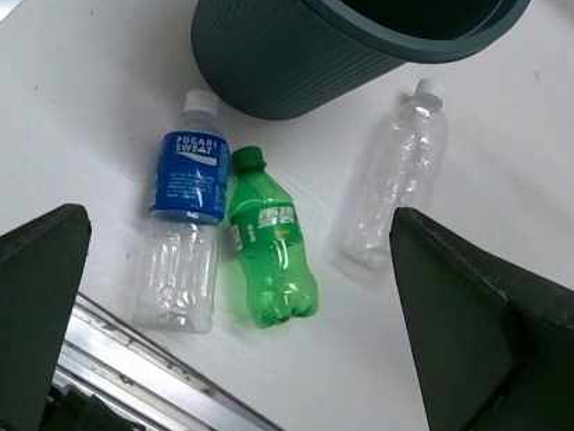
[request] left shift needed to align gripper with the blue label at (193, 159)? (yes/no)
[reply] yes
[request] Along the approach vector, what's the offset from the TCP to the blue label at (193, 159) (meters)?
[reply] 0.206 meters
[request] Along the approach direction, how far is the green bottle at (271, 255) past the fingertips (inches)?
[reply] 5.9 inches
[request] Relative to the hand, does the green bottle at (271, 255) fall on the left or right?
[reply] right
